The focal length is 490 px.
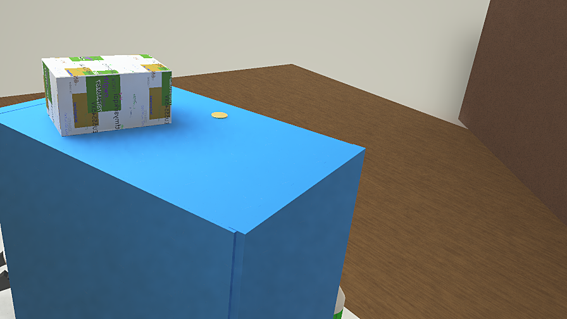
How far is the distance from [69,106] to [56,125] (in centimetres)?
3.9

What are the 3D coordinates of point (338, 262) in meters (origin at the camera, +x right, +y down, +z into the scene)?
(0.072, 0.135, 0.640)

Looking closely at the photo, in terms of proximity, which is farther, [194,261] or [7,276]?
[7,276]

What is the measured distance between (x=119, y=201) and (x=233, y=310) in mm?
152

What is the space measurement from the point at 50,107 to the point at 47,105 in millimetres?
20

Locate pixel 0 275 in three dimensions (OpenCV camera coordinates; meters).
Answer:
(-0.514, 0.211, 0.886)

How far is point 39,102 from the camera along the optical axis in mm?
615

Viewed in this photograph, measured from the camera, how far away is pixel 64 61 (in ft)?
1.83

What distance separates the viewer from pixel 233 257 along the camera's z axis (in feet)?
1.34

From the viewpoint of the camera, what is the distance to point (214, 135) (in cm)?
58.0

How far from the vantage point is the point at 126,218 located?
0.47 meters

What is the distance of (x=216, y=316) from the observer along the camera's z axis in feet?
1.46

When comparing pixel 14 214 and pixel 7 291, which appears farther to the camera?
pixel 7 291

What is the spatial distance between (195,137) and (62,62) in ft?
0.56

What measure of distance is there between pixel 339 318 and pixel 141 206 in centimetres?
62.8

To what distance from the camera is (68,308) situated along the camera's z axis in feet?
1.95

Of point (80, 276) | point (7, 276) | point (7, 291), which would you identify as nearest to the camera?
point (80, 276)

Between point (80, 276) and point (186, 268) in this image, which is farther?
point (80, 276)

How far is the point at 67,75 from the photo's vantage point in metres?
0.51

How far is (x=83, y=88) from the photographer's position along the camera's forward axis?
1.711 ft

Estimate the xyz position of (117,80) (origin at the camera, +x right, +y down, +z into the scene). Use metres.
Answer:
(-0.184, -0.088, 0.539)

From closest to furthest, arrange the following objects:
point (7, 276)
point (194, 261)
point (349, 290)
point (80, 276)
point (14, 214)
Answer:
point (194, 261) < point (80, 276) < point (14, 214) < point (7, 276) < point (349, 290)

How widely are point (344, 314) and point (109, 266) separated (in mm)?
713
